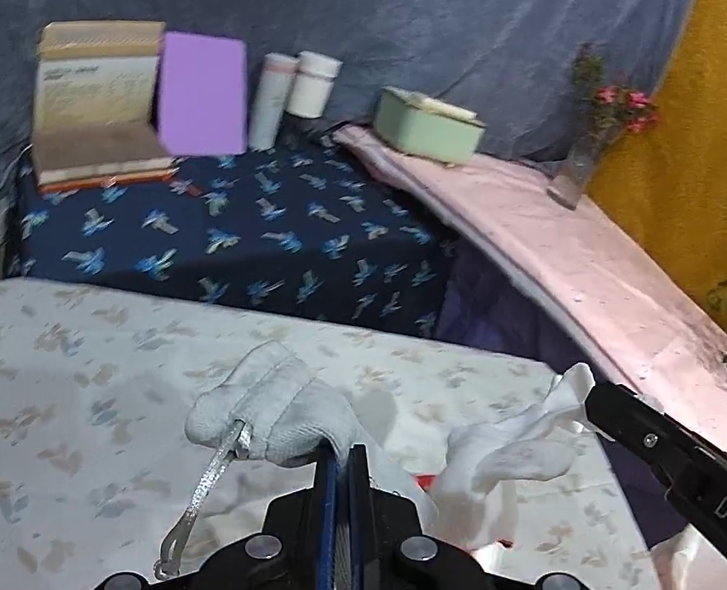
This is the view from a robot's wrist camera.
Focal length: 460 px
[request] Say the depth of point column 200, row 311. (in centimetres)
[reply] Approx. 40.8 centimetres
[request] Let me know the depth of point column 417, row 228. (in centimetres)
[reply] Approx. 79.8 centimetres
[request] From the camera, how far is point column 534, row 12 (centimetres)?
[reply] Approx. 89.3 centimetres
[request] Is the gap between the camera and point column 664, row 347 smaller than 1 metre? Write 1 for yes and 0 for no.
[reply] 1
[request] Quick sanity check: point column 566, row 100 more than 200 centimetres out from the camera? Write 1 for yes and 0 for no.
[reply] 0
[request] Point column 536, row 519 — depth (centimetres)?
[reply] Approx. 33.8 centimetres
